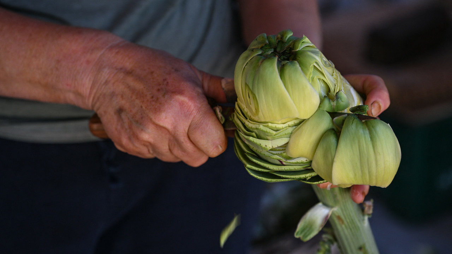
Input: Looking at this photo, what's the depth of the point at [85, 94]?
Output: 41.3 centimeters.
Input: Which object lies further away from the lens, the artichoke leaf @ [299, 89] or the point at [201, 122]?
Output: The point at [201, 122].
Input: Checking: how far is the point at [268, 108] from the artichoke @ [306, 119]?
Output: 2.6 centimeters.
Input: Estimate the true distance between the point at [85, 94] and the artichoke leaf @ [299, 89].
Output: 18.3 centimeters.
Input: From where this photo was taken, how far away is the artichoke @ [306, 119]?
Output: 33.4 centimeters.
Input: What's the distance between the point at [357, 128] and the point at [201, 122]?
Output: 11.8 centimeters.
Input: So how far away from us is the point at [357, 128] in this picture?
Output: 32.0 centimeters.
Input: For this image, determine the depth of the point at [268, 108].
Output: 32.8 centimeters.
